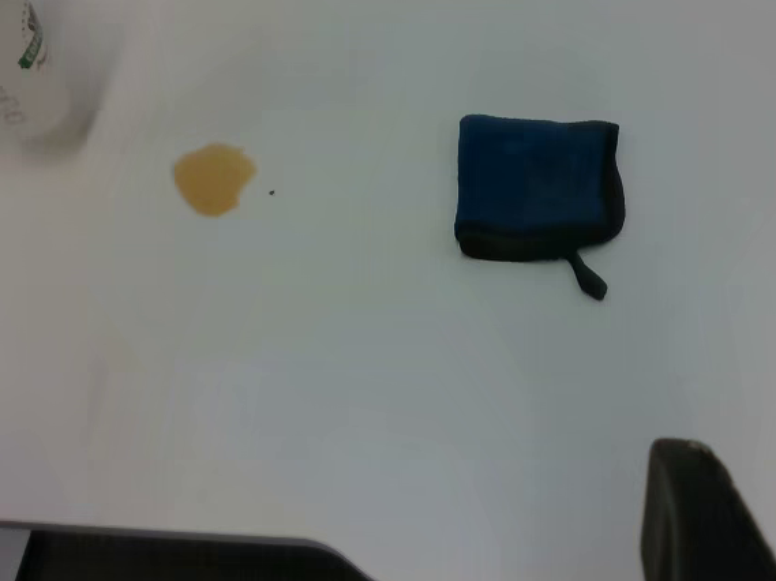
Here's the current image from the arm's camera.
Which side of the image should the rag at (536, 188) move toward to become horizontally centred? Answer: left
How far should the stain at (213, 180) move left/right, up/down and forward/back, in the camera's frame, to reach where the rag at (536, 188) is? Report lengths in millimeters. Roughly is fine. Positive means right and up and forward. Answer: 233, -10, -45
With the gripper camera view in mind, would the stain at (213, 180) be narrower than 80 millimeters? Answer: yep
